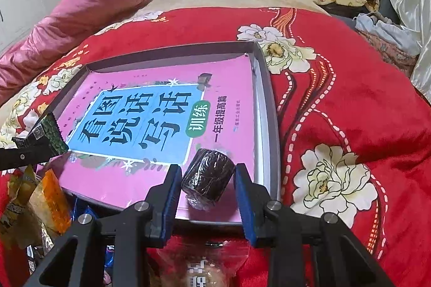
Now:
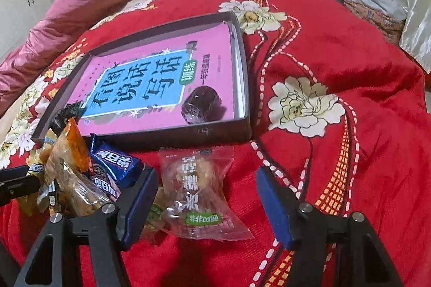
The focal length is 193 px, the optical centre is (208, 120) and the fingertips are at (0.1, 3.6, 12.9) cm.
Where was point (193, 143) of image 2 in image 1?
[199, 232]
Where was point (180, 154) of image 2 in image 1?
[183, 251]
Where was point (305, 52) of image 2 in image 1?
[340, 111]
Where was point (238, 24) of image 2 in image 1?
[263, 60]
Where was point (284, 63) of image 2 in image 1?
[318, 126]
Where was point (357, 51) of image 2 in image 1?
[391, 110]
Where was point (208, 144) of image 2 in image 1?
[217, 236]
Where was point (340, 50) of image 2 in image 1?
[377, 110]
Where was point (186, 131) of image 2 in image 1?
[189, 224]
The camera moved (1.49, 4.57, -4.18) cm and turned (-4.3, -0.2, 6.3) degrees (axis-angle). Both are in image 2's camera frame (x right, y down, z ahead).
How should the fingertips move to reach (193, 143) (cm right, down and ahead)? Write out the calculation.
In image 1: (199, 232)
Lens distortion: too large to triangulate
Depth ≈ 15.5 cm
Right of the camera = (x - centre x) × depth / focal length = (193 - 208) × 15.5 / 193 = -1.2 cm
Down from the camera = (y - centre y) × depth / focal length = (143 - 120) × 15.5 / 193 = 1.8 cm
Offset = (right, down, depth) - fingertips = (-1.2, 1.8, 15.5) - (0.1, 3.6, 12.9) = (-1.3, -1.8, 2.6) cm
If I closed now, would that point be between the fingertips? no
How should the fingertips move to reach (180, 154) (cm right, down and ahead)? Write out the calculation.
In image 1: (183, 251)
Lens distortion: too large to triangulate
Depth ≈ 14.2 cm
Right of the camera = (x - centre x) × depth / focal length = (180 - 208) × 14.2 / 193 = -2.1 cm
Down from the camera = (y - centre y) × depth / focal length = (154 - 120) × 14.2 / 193 = 2.5 cm
Offset = (right, down, depth) - fingertips = (-2.1, 2.5, 14.2) - (0.1, 3.6, 12.9) = (-2.2, -1.1, 1.3) cm
If I closed now, would that point be between the fingertips? no
